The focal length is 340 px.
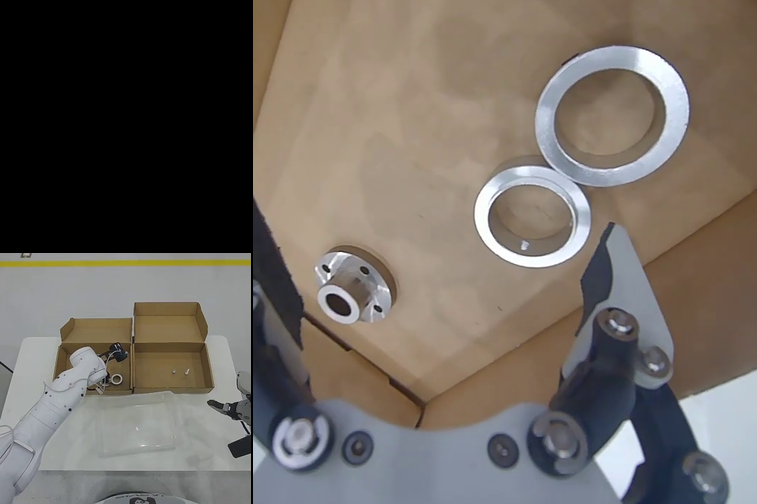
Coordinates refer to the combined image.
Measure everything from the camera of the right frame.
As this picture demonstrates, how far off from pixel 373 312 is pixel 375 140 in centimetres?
11.2

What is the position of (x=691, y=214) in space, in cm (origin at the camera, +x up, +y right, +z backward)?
(1.5, 7.3, -15.0)

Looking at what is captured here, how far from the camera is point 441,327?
218 mm

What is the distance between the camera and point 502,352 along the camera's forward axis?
8.56 inches

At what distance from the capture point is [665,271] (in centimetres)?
15.7

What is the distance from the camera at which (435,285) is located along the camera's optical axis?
199 millimetres

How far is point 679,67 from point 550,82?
0.143ft

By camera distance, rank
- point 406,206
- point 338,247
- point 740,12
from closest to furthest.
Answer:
point 740,12 < point 406,206 < point 338,247

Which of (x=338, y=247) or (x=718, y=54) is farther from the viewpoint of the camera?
(x=338, y=247)

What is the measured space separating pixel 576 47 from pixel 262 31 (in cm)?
13.6

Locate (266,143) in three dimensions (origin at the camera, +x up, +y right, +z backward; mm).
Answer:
(61, -136, -168)

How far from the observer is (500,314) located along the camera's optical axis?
20.1cm

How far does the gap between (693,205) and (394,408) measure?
228 mm

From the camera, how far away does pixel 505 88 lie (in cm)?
13.4

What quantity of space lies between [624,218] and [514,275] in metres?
0.060

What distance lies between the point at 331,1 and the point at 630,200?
0.153 meters

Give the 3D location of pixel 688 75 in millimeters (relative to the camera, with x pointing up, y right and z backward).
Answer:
(60, 63, -122)

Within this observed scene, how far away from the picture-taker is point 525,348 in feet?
0.667

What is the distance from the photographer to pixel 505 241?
164 mm

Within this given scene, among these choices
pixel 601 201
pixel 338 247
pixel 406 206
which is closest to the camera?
pixel 601 201

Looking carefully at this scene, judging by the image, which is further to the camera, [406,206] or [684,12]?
[406,206]

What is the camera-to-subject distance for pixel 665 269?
0.513 ft

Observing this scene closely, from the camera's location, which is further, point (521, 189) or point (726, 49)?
point (521, 189)
